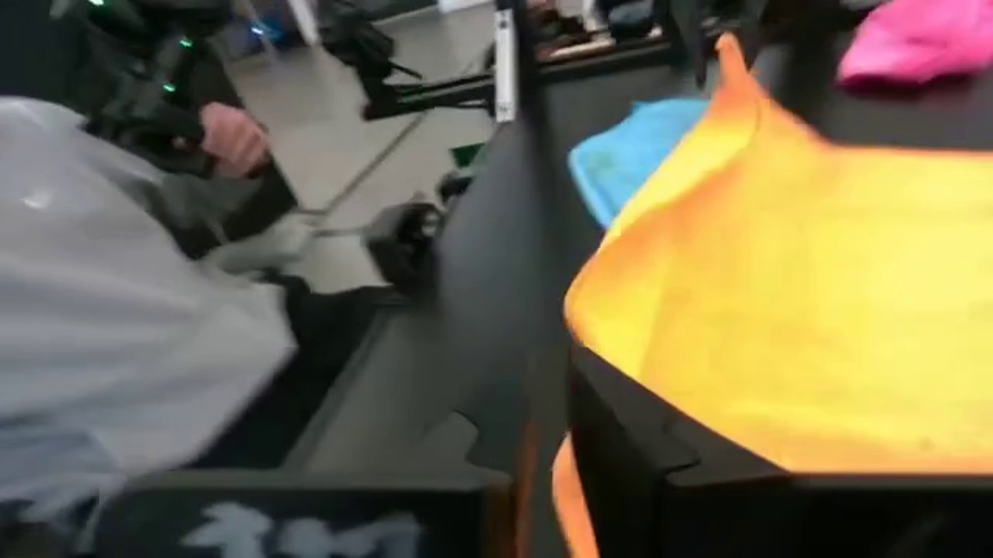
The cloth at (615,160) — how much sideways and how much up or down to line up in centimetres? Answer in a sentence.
The sideways and vertical offset from the gripper's axis to the cloth at (615,160) is 8.4 centimeters to the right and 0.3 centimeters up.
